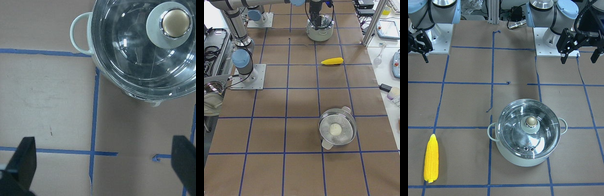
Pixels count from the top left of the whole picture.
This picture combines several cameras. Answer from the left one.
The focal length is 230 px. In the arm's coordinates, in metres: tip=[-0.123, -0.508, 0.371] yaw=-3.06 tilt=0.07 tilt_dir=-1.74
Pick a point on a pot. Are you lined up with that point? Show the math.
Pot: pixel (121, 75)
Spot straight below the gripper: (93, 81)
Error right in the picture ≈ 0.050 m
Error up in the picture ≈ 0.023 m
Picture right, in the arm's axes = (cos(yaw), sin(yaw)) = (cos(-3.06), sin(-3.06)) = (-0.997, -0.082)
Picture up, in the arm's axes = (-sin(yaw), cos(yaw)) = (0.082, -0.997)
Move = error right × picture right + error up × picture up = 0.050 × (-0.997, -0.082) + 0.023 × (0.082, -0.997) = (-0.048, -0.027) m
New position = tip + move = (-0.123, -0.508) + (-0.048, -0.027) = (-0.171, -0.535) m
Length of the move = √((-0.048)² + (-0.027)²) = 0.055 m
Lined up (within 0.02 m)? 0.055 ≥ 0.02, so no
